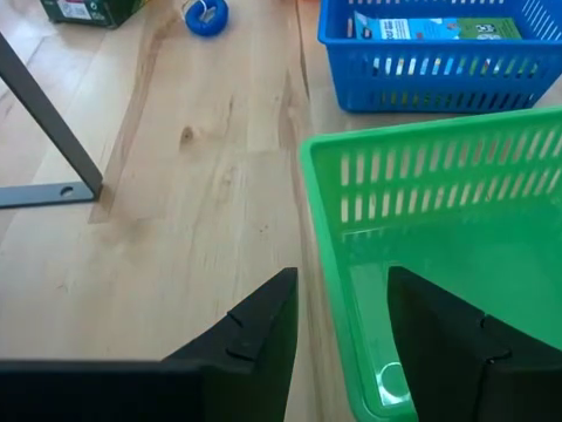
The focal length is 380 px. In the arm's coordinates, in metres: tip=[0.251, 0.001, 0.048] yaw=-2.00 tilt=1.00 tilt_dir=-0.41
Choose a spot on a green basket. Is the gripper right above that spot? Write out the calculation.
Green basket: pixel (515, 203)
Where the gripper would land: (343, 297)
Gap right in the picture ~ 0.096 m
Gap up in the picture ~ 0.075 m
Picture right, in the arm's axes = (cos(yaw), sin(yaw)) = (cos(-2.00), sin(-2.00)) = (-0.416, -0.909)
Picture up, in the arm's axes = (-sin(yaw), cos(yaw)) = (0.909, -0.416)
Move = gap right * picture right + gap up * picture up = 0.096 * (-0.416, -0.909) + 0.075 * (0.909, -0.416) = (0.028, -0.118) m
Target = tip + move = (0.251, 0.001) + (0.028, -0.118) = (0.279, -0.117) m
Distance to move = sqrt(0.028**2 + (-0.118)**2) = 0.121 m
Lined up (within 0.02 m)? 0.121 >= 0.02, so no
